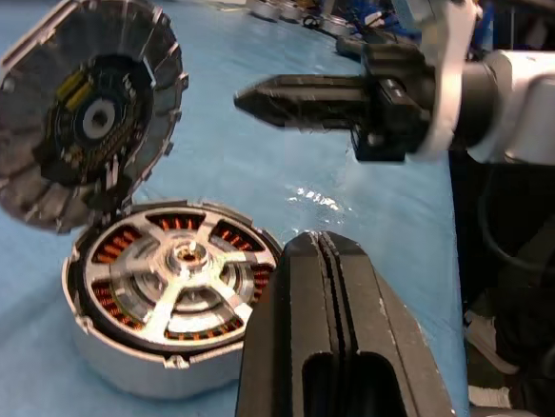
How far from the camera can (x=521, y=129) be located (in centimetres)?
19.7

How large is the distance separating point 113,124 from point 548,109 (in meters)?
0.207

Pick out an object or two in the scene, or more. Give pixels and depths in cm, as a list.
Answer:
- spoked rotor (185, 286): 14.9 cm
- lid (81, 101): 13.8 cm

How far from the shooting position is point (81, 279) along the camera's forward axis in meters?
0.139

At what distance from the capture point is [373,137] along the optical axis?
20.4cm

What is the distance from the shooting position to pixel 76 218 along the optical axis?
155 millimetres

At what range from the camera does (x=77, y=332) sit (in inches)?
5.20

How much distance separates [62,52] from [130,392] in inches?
4.75

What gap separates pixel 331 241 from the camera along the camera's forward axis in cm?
8.8

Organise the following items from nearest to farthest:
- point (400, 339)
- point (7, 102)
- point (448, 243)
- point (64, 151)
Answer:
point (400, 339) → point (7, 102) → point (64, 151) → point (448, 243)

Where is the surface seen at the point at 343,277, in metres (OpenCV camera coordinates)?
(0.013, 0.014, 0.074)

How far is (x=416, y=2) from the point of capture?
17.7cm

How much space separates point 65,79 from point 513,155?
22.0 cm

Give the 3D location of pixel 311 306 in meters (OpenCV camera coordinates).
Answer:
(0.006, 0.017, 0.066)

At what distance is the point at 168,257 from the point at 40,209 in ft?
0.164

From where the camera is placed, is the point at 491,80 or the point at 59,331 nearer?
the point at 59,331

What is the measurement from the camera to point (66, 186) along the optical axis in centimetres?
14.6

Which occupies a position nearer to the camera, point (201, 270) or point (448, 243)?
point (201, 270)
